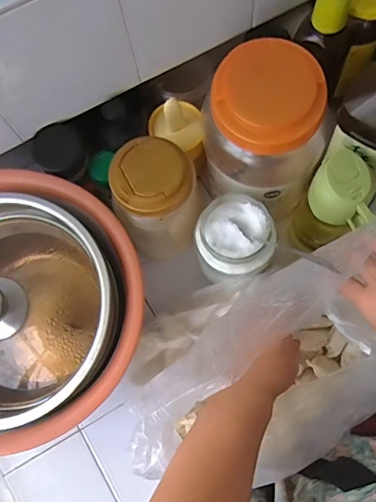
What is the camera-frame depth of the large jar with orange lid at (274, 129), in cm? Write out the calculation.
Edges: (277, 38), (277, 222)
Real span parallel to the image plane: about 21.7 cm
Span in pixels = 222 - 38 = 184 px
Focal length: about 440 px
Distance from the camera = focal length * real span / span in pixels = 440 * 21.7 / 184 = 51.9 cm
